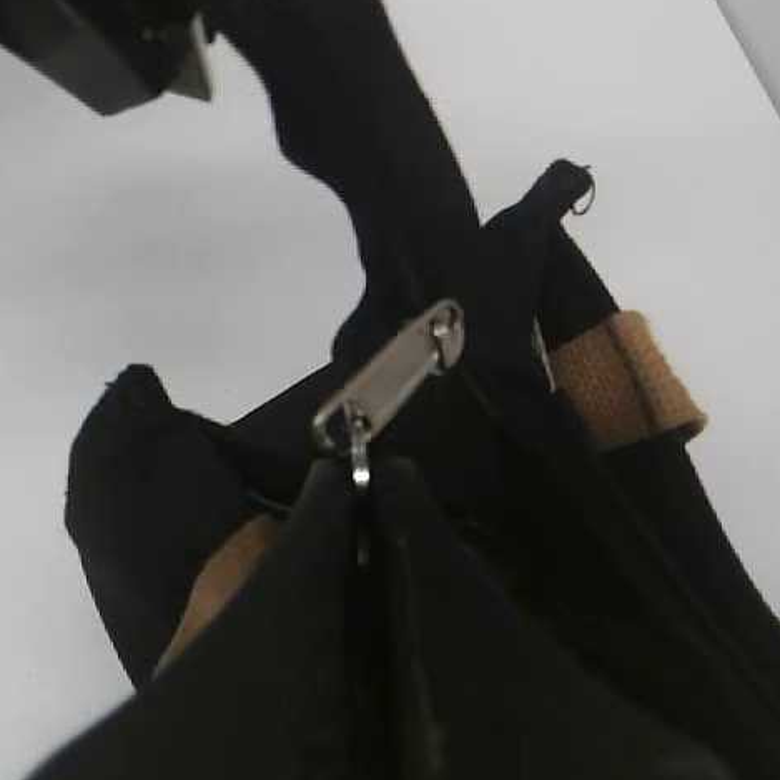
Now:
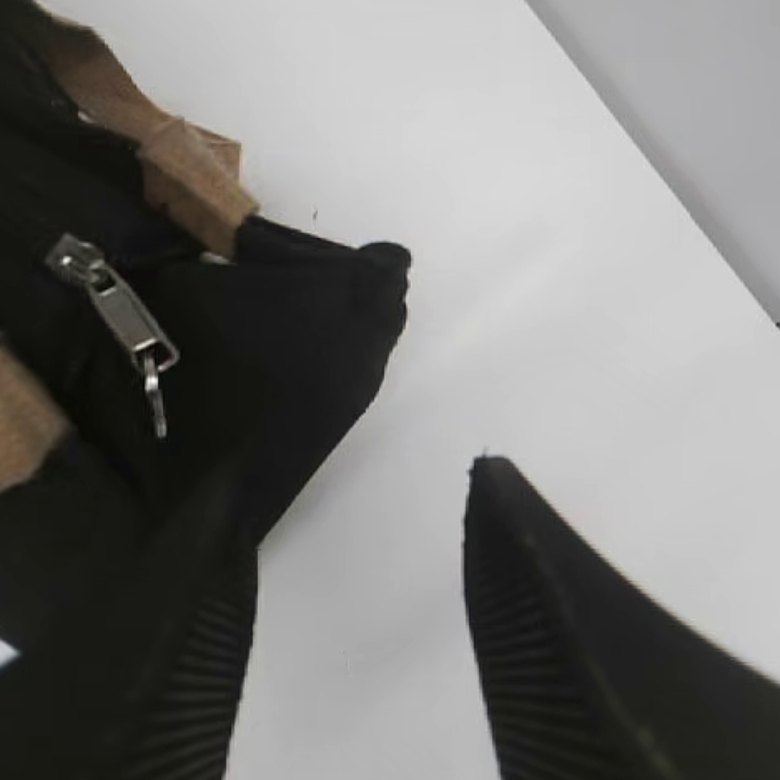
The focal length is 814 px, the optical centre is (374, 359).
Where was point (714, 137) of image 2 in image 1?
out of view
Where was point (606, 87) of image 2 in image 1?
out of view
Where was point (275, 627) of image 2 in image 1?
out of view
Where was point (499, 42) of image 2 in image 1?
out of view
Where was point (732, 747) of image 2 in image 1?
on the gripper
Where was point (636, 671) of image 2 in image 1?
on the gripper
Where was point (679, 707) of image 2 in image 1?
on the gripper
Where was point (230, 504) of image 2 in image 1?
on the gripper
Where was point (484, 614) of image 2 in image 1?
on the gripper
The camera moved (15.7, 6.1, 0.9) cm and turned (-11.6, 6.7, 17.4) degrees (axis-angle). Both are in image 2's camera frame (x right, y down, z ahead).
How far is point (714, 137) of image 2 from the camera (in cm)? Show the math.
Same point in image 1: out of view, so can't triangulate
Estimated depth: about 39.3 cm
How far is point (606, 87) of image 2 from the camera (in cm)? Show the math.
Same point in image 1: out of view, so can't triangulate
Estimated depth: about 41.6 cm
